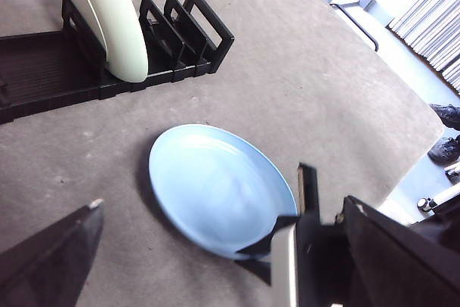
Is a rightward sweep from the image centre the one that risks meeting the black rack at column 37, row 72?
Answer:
No
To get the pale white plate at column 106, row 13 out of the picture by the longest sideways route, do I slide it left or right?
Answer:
Right
